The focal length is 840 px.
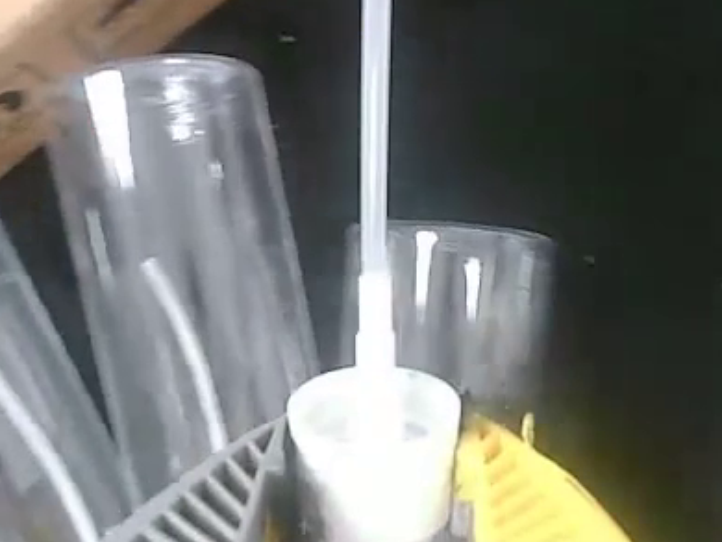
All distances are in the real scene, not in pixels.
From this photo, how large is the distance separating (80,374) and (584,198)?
0.13 metres

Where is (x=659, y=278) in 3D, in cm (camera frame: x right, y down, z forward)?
(7.2, 0.2, 20.2)

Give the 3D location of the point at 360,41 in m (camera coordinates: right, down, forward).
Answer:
(0.000, -0.054, 0.205)

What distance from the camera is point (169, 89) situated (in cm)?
16.5

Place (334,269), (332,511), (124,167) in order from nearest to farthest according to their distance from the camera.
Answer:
(332,511) < (124,167) < (334,269)

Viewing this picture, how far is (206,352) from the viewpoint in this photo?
0.546ft

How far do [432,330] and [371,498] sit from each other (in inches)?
2.30

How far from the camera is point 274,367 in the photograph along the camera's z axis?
0.562ft

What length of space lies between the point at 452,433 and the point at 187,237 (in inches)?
2.93

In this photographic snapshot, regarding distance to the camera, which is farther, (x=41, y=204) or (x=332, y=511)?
(x=41, y=204)

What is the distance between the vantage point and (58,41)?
0.15 m

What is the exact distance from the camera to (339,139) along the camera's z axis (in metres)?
0.20

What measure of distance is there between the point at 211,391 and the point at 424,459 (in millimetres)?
66

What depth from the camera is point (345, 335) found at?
0.657 feet

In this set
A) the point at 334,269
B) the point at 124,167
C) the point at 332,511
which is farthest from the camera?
the point at 334,269

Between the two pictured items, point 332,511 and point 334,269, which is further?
point 334,269

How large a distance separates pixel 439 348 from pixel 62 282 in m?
0.09

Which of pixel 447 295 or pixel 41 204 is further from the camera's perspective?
pixel 41 204

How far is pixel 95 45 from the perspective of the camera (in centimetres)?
16.5

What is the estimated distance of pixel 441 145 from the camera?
204 millimetres

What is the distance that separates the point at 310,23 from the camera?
20.5cm

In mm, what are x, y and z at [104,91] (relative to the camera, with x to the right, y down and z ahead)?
(-48, -34, 164)

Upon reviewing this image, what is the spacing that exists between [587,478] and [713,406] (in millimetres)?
35
